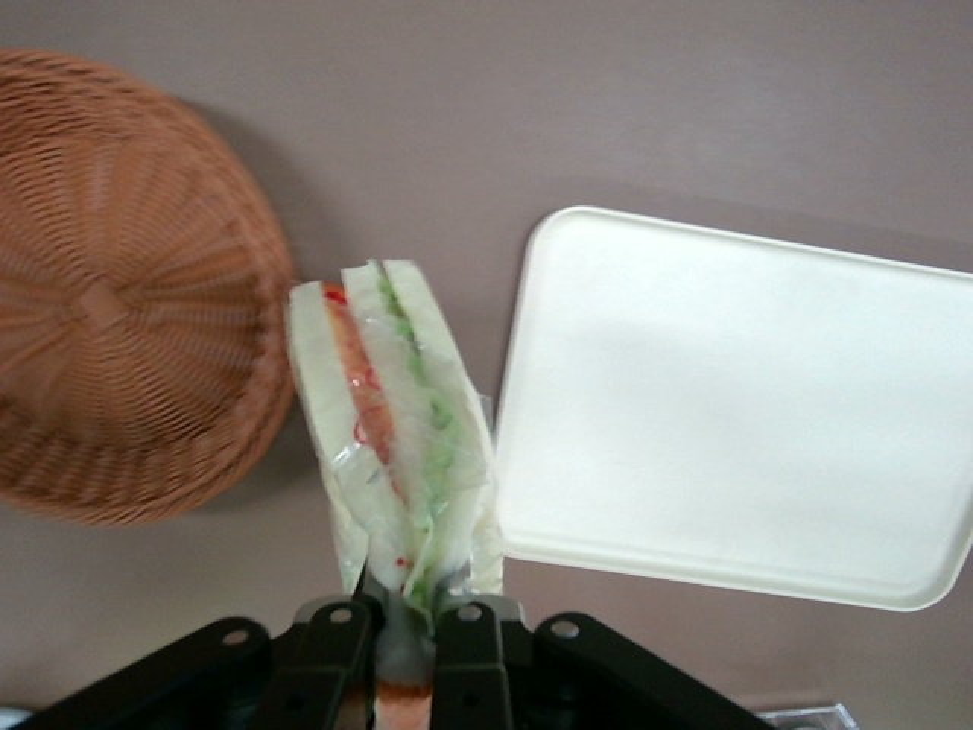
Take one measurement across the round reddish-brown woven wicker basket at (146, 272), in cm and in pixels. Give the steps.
Actual size: about 27.5 cm
Opposite edges: (146, 87), (146, 520)
Apparent size = 520 - 87 = 433 px
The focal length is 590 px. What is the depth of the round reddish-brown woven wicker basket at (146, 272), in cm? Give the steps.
Distance = focal length * actual size / apparent size = 590 * 27.5 / 433 = 37.5 cm
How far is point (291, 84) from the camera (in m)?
0.374
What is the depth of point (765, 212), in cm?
39.3
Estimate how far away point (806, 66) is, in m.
0.368
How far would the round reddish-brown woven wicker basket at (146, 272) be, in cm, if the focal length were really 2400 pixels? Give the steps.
Distance = focal length * actual size / apparent size = 2400 * 27.5 / 433 = 152.4 cm
